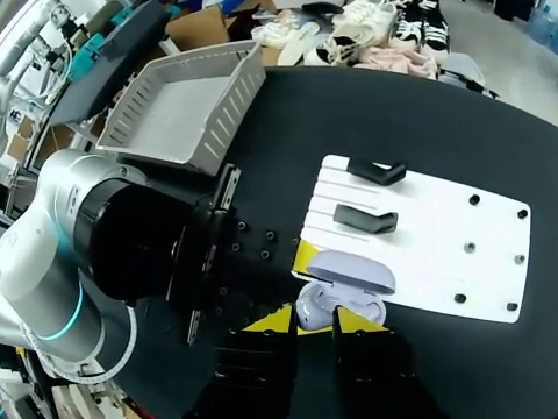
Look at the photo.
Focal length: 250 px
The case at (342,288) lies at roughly 11.7 cm from the camera.
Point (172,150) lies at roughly 42.9 cm from the camera.
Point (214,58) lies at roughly 40.9 cm from the camera.
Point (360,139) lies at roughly 31.1 cm from the camera.
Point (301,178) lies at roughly 32.1 cm from the camera.
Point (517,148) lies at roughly 22.7 cm from the camera.
